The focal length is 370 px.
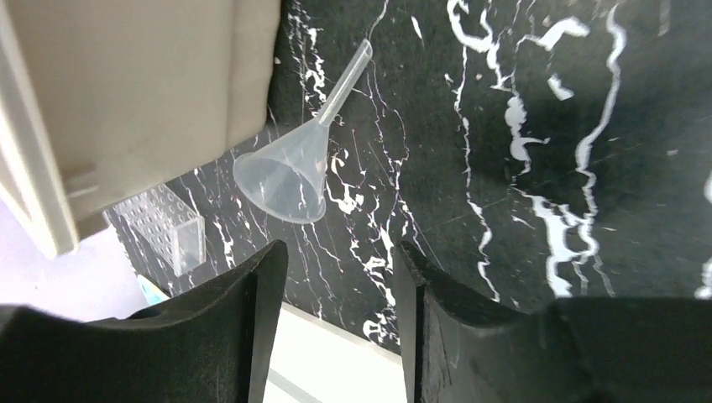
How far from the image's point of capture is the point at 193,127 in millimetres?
196

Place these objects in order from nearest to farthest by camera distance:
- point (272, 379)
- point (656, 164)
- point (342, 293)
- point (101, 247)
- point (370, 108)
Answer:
point (656, 164)
point (370, 108)
point (342, 293)
point (272, 379)
point (101, 247)

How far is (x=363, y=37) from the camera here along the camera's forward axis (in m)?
0.189

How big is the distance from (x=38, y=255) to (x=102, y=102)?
2.119 ft

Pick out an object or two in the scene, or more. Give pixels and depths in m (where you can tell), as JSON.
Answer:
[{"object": "clear plastic funnel", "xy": [285, 172]}, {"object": "cream rectangular plastic bin", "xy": [143, 92], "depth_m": 0.158}, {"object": "black white-veined table", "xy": [546, 126], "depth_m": 0.153}]

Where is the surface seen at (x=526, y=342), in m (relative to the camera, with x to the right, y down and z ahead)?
(0.019, 0.015, 0.040)

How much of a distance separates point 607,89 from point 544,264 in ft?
0.275

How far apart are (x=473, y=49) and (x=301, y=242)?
7.75 inches

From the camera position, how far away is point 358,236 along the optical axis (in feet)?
0.830

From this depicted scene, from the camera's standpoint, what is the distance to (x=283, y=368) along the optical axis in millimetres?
386

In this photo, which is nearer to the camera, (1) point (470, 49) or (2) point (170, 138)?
(1) point (470, 49)

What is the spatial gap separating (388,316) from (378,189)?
0.334ft

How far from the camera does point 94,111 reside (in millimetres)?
143

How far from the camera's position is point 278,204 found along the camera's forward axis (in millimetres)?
210

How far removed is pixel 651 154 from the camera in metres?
0.135

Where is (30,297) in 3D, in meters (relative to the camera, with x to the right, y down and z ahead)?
(-0.547, 0.155, 0.604)

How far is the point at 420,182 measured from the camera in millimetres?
204
